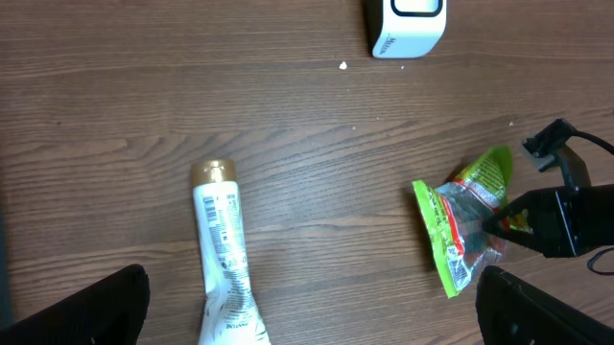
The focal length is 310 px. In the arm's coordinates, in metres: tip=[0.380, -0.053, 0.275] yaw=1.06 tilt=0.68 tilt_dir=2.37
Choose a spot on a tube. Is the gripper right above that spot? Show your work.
Tube: at (233, 325)
Spot straight below the gripper: (258, 246)
Error right in the image ≈ -0.024 m
Error up in the image ≈ -0.074 m
Image right, in the arm's axes = (cos(yaw), sin(yaw)) = (cos(1.06), sin(1.06)) = (0.489, 0.872)
Image up, in the arm's axes = (-sin(yaw), cos(yaw)) = (-0.872, 0.489)
Move = error right · image right + error up · image up = -0.024 · (0.489, 0.872) + (-0.074) · (-0.872, 0.489) = (0.053, -0.057) m
Goal = tip + move = (0.380, -0.053) + (0.053, -0.057) = (0.433, -0.110) m
Length of the move = √(0.053² + (-0.057)²) = 0.078 m
Lined up (within 0.02 m)? 0.078 ≥ 0.02, so no
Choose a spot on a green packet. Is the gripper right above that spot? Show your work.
Green packet: at (457, 204)
Spot straight below the gripper: (258, 246)
Error right in the image ≈ 0.243 m
Error up in the image ≈ 0.054 m
Image right, in the arm's axes = (cos(yaw), sin(yaw)) = (cos(1.06), sin(1.06)) = (0.489, 0.872)
Image up, in the arm's axes = (-sin(yaw), cos(yaw)) = (-0.872, 0.489)
Move = error right · image right + error up · image up = 0.243 · (0.489, 0.872) + 0.054 · (-0.872, 0.489) = (0.072, 0.238) m
Goal = tip + move = (0.380, -0.053) + (0.072, 0.238) = (0.452, 0.185) m
Length of the move = √(0.072² + 0.238²) = 0.249 m
Lined up (within 0.02 m)? 0.249 ≥ 0.02, so no
